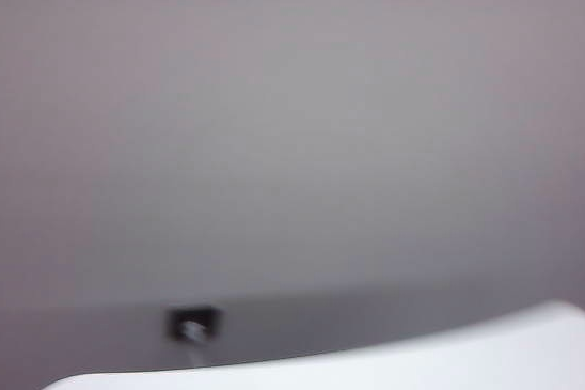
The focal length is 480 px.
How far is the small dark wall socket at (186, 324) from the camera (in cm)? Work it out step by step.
Real size ~ 9.6 cm
Endpoints: (167, 326), (219, 321)
Apparent size = sqrt((219 - 167)**2 + (326 - 321)**2) = 52 px
Depth = focal length * real size / apparent size = 480 * 9.6 / 52 = 88.6 cm
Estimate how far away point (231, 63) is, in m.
0.646
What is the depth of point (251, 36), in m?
0.631
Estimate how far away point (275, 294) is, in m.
0.956
